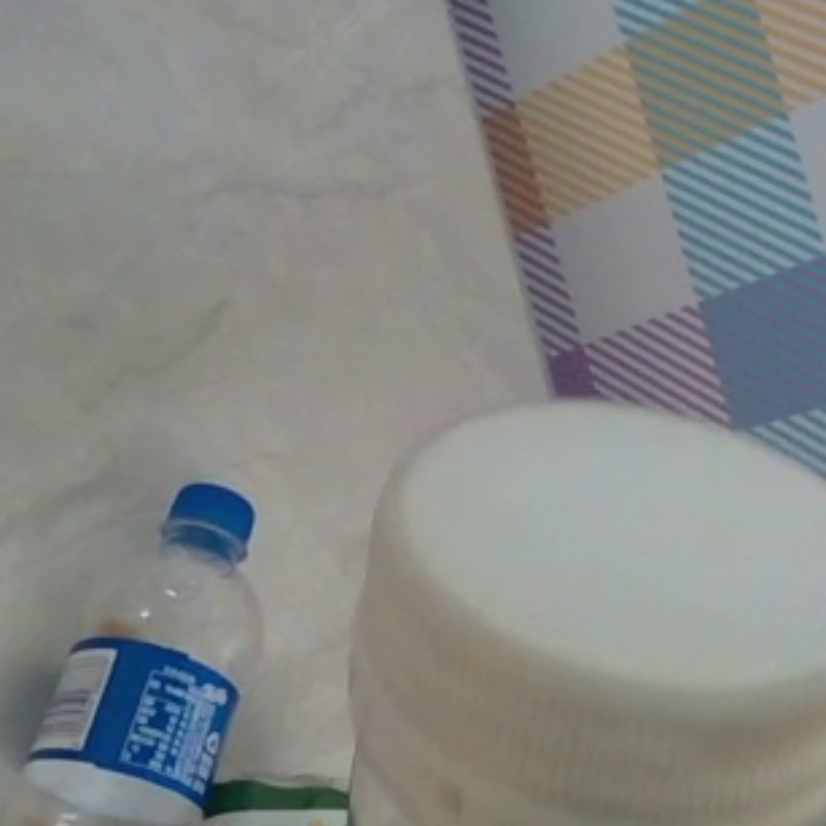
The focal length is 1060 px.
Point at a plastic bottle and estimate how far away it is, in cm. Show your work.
Location: (106, 813)
Endpoints: (50, 706), (215, 761)
Span in the image = sqrt((215 - 50)^2 + (761 - 706)^2) = 174 px
Actual span ≈ 5.4 cm
Distance = focal length * actual span / span in the image = 1060 * 5.4 / 174 = 32.9 cm
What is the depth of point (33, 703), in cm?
35.3
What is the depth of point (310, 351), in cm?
49.5
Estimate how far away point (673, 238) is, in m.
0.680
